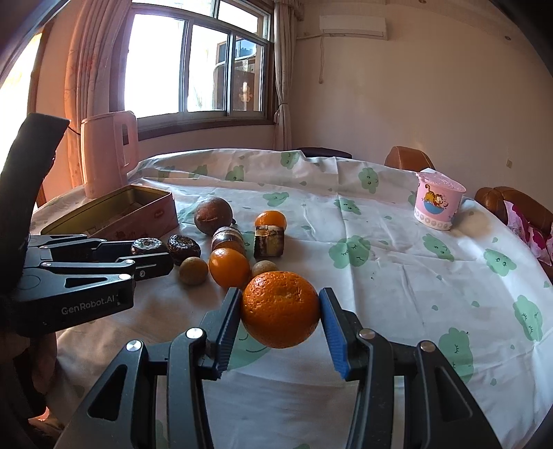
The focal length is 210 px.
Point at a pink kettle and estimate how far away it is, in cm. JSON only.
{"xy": [108, 159], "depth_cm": 37.5}
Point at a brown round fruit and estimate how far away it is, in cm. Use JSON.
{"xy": [214, 212], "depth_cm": 23.2}
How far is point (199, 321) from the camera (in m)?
0.147
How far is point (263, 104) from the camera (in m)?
1.998
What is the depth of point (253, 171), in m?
0.438
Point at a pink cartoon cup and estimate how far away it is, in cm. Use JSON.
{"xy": [438, 193], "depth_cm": 27.4}
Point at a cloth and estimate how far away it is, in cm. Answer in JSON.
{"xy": [398, 289], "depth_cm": 18.2}
